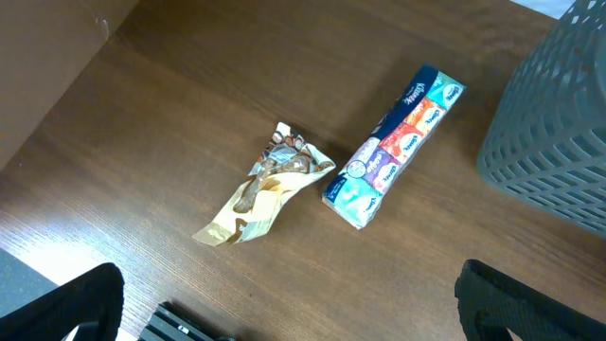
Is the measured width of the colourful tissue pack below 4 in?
Yes.

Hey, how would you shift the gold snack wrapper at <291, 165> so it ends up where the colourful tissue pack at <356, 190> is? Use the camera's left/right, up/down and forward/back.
3.5 in to the right / 1.4 in down / 0.7 in back.

